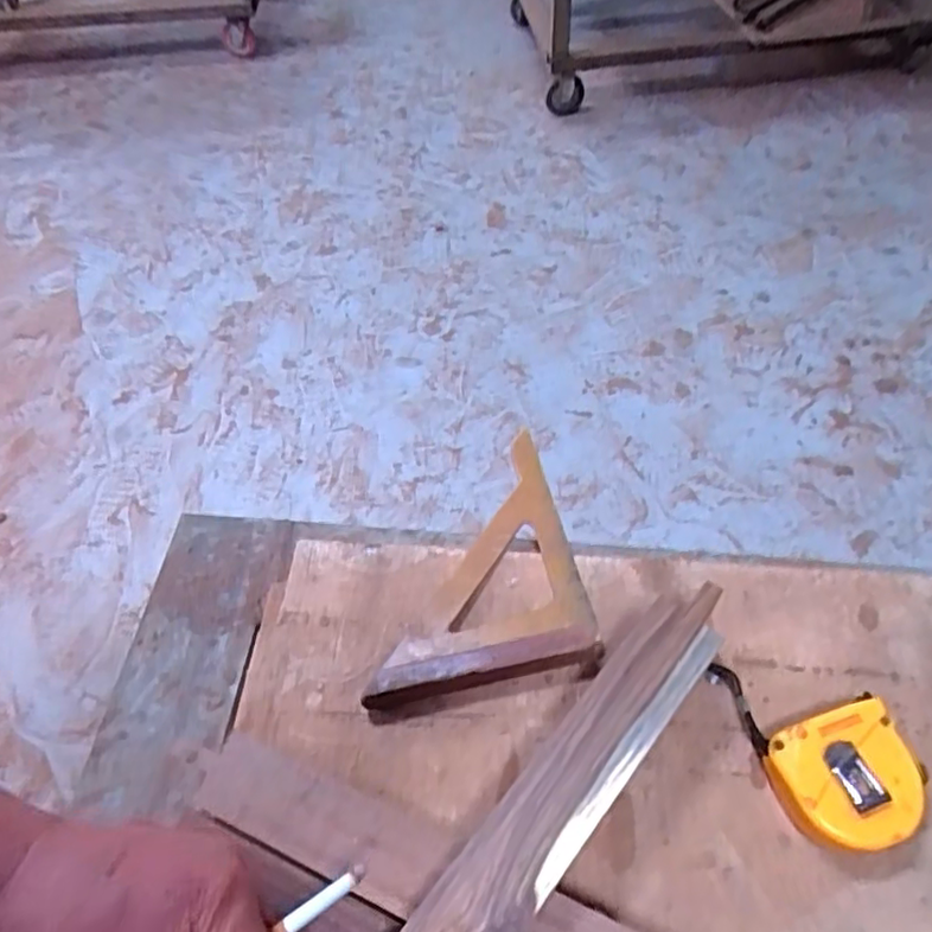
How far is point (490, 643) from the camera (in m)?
0.457
